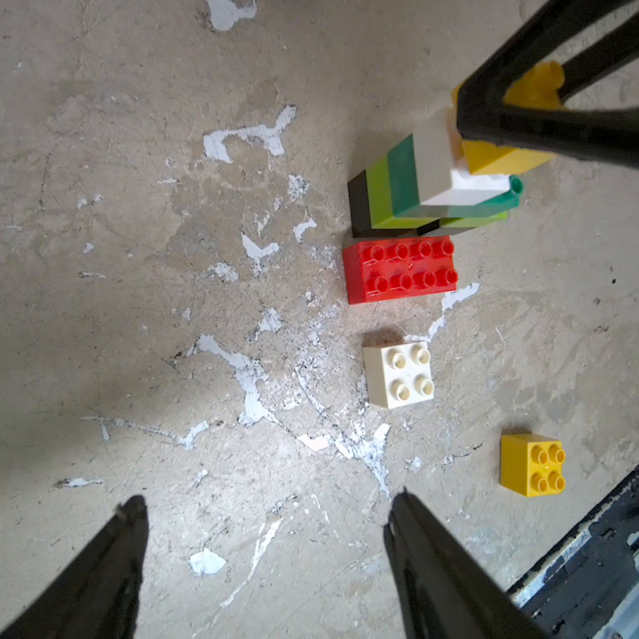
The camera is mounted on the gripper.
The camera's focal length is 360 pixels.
How wide is the white brick at pixel (399,373) from the gripper's point of view? Answer: 1.4 inches.
How long do you think the red brick at pixel (401,270) is? Answer: 2.7 inches.
How far apart, point to point, are the white brick at pixel (399,373) and the red brick at pixel (401,270)? Answer: 2.1 inches.
What depth does the camera see the loose yellow brick at pixel (532,464) at? Answer: 9.0 inches.
What's the depth of the red brick at pixel (401,270) in this frame? Answer: 8.0 inches.
